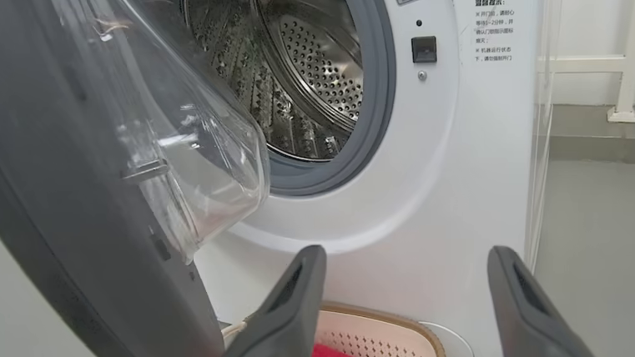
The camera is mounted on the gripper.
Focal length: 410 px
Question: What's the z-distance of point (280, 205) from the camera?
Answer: 58.7 cm.

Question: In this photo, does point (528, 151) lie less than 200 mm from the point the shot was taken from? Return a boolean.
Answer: False

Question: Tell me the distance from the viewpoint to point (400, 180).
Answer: About 46.8 cm from the camera.

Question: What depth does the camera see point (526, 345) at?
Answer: Its depth is about 7.1 cm.

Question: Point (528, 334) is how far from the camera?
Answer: Looks like 7.0 cm.

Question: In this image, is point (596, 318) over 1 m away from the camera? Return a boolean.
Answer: False

